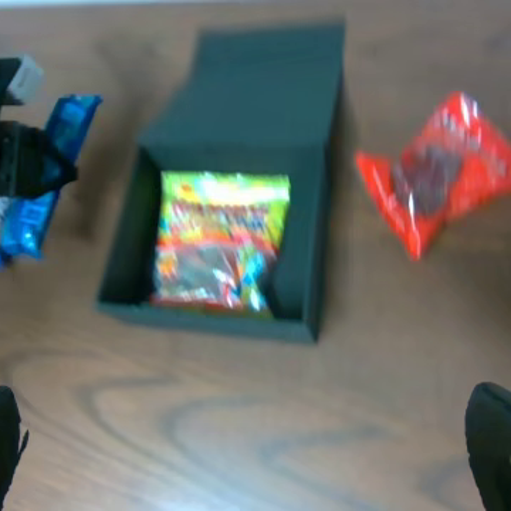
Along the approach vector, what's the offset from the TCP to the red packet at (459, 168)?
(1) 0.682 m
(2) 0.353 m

2

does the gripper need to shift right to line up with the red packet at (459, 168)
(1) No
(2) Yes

2

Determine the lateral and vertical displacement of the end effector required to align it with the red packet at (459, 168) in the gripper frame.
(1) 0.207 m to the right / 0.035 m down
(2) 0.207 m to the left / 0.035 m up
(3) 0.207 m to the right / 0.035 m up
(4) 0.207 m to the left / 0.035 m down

1

